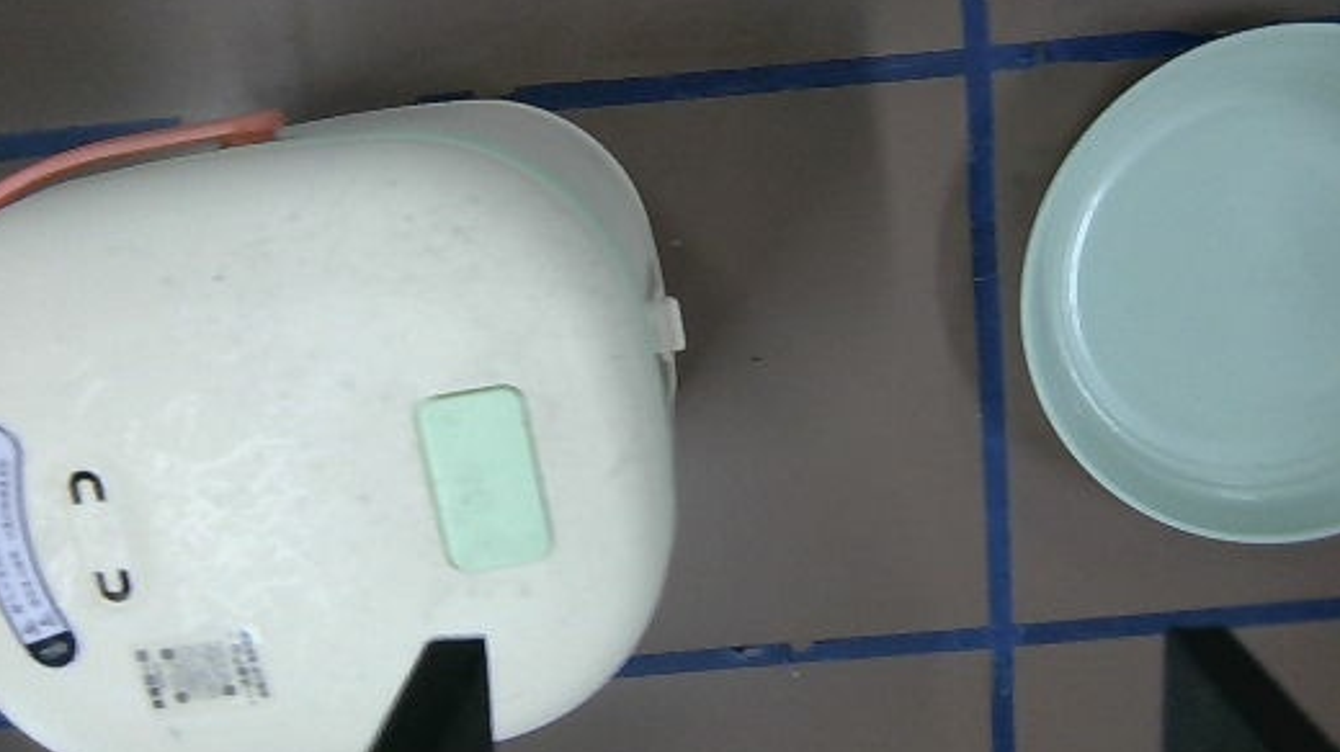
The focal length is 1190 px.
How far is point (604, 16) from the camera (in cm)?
44.6
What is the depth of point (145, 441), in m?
0.282
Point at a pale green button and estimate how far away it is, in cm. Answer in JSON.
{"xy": [478, 436], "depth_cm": 28.3}
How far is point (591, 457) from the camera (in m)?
0.290
